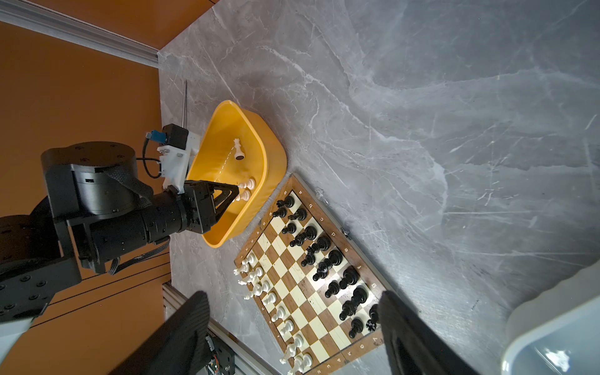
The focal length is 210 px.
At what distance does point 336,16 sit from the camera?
28.9 centimetres

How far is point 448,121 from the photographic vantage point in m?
0.22

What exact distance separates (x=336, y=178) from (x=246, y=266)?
0.25m

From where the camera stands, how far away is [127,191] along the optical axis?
0.22 metres

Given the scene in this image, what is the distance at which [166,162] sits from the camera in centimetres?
31.4

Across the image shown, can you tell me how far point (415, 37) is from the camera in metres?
0.23

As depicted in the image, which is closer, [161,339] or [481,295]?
[161,339]

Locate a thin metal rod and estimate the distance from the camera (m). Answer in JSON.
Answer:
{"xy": [184, 104], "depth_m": 0.561}

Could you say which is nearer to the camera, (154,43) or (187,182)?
(187,182)

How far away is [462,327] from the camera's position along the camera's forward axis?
0.23 m

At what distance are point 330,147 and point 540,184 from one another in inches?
8.28

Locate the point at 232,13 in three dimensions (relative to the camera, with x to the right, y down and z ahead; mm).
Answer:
(-123, -315, 423)

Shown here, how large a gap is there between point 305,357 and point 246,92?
1.466ft

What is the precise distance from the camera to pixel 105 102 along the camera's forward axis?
1.987ft

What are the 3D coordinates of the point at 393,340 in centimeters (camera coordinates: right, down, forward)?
(3.9, 5.8, 8.2)

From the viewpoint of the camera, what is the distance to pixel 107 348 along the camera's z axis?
648mm

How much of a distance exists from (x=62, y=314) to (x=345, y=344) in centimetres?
75.4

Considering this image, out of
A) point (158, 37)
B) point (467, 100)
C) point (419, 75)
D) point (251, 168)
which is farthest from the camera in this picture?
point (158, 37)
